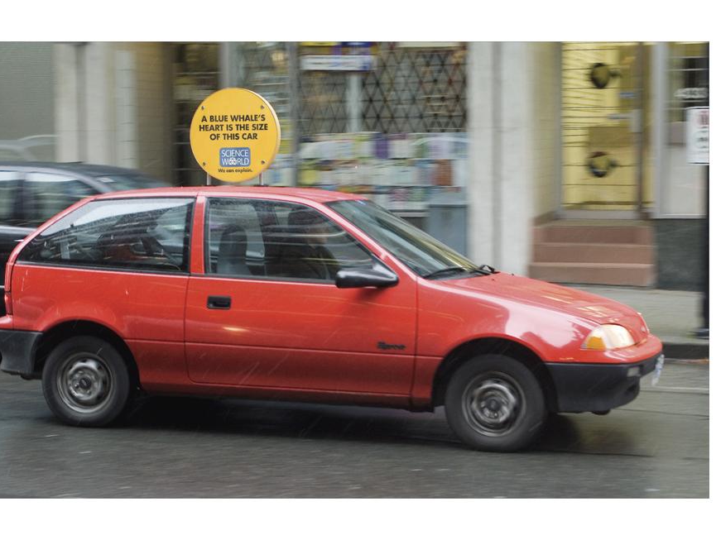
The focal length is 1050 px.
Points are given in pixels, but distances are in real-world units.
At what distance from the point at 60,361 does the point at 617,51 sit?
8.93 meters

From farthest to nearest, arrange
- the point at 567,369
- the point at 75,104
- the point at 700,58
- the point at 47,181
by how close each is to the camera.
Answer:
1. the point at 75,104
2. the point at 700,58
3. the point at 47,181
4. the point at 567,369

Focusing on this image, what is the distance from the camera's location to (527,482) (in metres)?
5.51

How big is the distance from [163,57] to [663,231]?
666 cm

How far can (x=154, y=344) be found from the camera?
645 cm

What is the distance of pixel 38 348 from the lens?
6.72 m

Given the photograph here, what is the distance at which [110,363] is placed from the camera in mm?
6558

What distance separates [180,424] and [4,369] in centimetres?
120

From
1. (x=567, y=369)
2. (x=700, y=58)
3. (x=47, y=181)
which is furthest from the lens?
(x=700, y=58)

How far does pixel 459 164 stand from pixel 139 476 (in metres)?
8.14

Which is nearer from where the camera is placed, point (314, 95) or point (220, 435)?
point (220, 435)

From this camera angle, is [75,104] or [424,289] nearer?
[424,289]

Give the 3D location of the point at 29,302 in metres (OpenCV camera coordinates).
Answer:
(-2.13, 0.21, 6.71)

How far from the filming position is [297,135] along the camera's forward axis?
1354 cm

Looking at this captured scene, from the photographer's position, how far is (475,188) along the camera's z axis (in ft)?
42.2

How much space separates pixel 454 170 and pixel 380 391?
7.20 m

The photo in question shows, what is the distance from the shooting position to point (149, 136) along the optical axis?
46.7ft

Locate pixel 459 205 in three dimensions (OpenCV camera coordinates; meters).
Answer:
(1.23, -0.80, 13.03)

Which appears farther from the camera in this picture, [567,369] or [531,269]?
[531,269]

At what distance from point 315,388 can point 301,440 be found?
0.45 meters

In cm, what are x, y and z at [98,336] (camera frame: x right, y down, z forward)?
(-165, 42, 660)

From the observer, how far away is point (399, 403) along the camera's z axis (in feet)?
20.3

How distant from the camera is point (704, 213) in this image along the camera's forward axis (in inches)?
374
